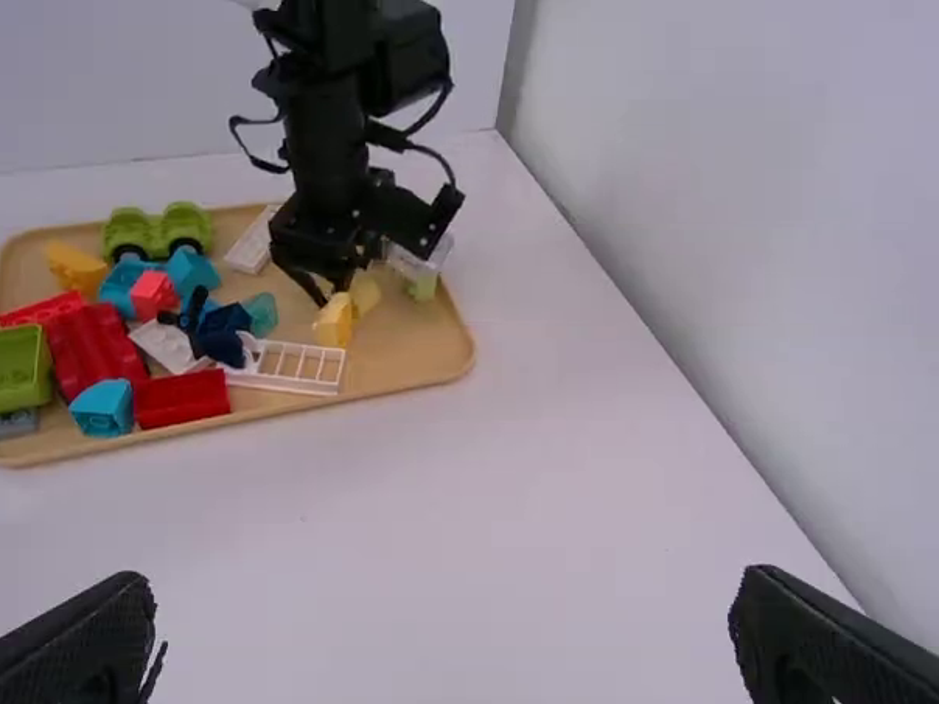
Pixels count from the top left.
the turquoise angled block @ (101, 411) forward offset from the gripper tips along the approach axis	29 centimeters
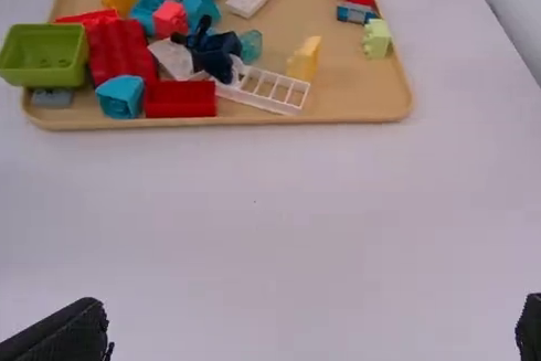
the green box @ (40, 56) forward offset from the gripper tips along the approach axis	34 centimeters
